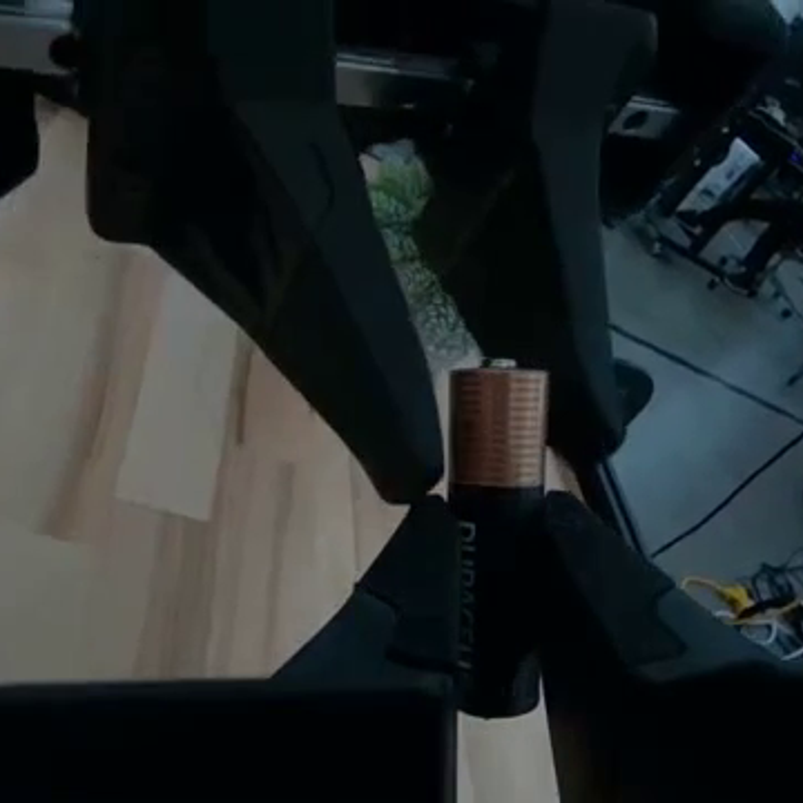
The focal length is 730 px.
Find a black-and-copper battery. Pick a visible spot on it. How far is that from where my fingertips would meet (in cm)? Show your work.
Where the fingertips would meet: pixel (486, 529), depth ≈ 10.9 cm
Black-and-copper battery: pixel (494, 391), depth ≈ 9.8 cm
Forward = object depth - fingertip depth = 9.8 - 10.9 = -1.1 cm
Right of the fingertips ≈ 0.0 cm
Down from the fingertips ≈ -2.0 cm
Total distance = √(forward² + right² + down²) = √((-1.1)² + 0.0² + (-2.0)²) = 2.3 cm
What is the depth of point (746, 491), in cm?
276.2
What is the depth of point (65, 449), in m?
0.300
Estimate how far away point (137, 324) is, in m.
0.375
